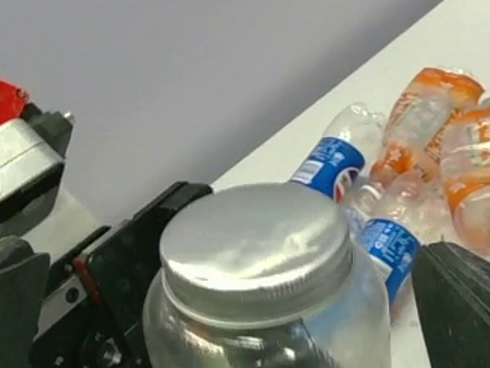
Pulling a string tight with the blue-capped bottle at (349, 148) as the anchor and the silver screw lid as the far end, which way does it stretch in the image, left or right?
left
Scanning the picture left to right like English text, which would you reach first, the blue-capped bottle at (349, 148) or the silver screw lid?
the silver screw lid
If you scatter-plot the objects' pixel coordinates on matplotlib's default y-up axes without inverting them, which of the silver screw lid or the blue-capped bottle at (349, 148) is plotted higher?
the silver screw lid
